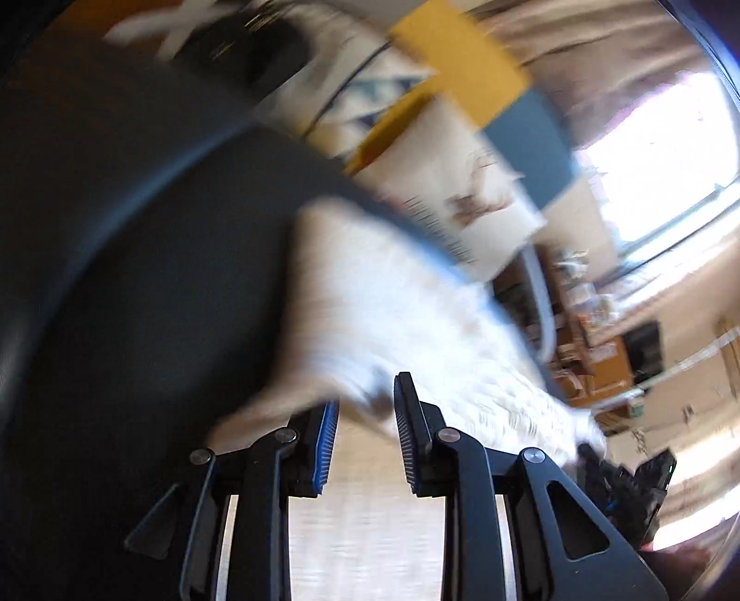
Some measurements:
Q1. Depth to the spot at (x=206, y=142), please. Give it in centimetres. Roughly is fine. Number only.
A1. 18

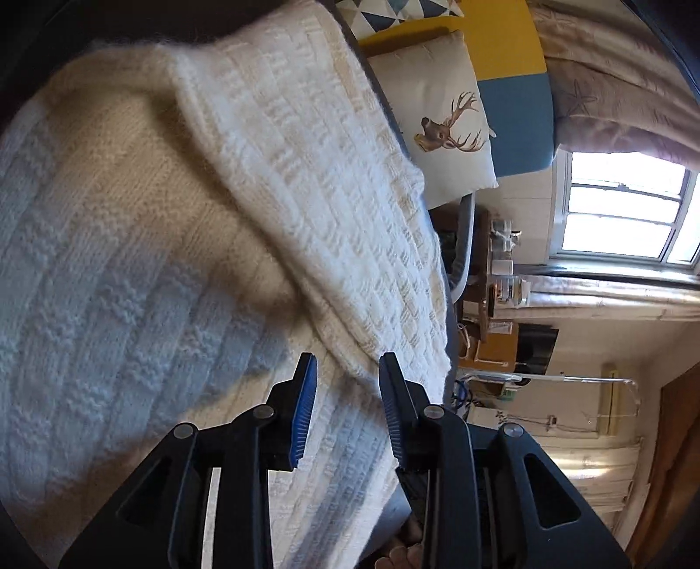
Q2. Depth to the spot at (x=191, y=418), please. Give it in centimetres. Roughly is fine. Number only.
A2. 8

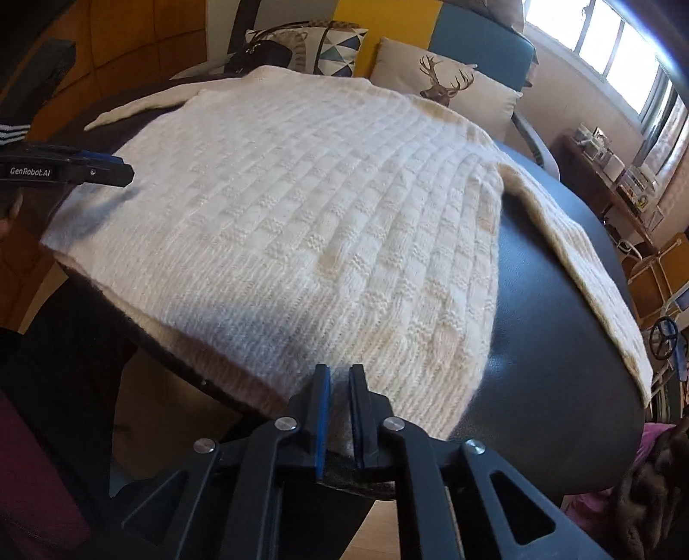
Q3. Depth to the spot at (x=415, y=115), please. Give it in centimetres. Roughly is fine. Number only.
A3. 29

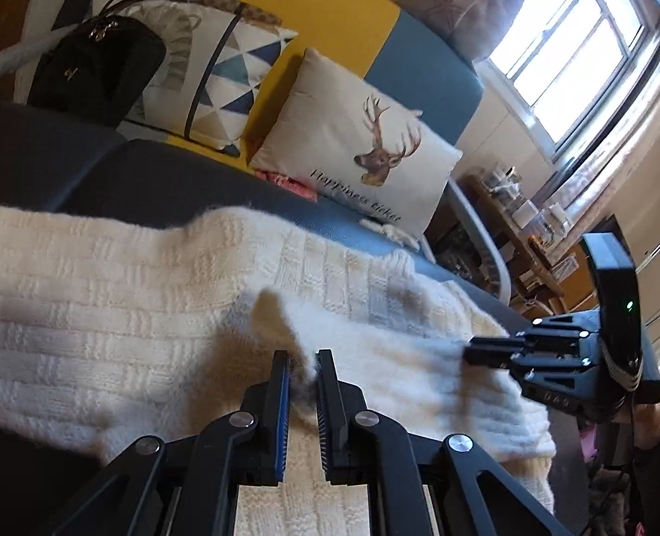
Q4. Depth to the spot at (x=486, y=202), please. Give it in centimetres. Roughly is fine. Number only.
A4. 116

